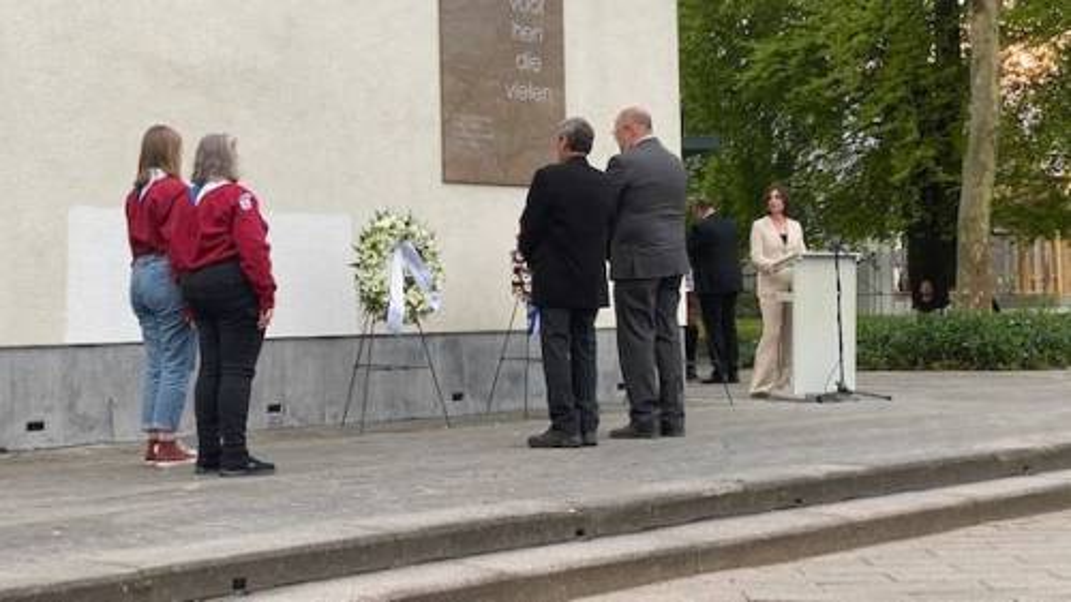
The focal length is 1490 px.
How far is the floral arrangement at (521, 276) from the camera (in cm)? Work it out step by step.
Edges: (516, 249), (529, 303)
True size: about 42.9 cm
Size in pixels = sqrt((529 - 516)^2 + (303 - 249)^2) = 56 px
Distance = focal length * true size / size in pixels = 1490 * 42.9 / 56 = 1141.4 cm
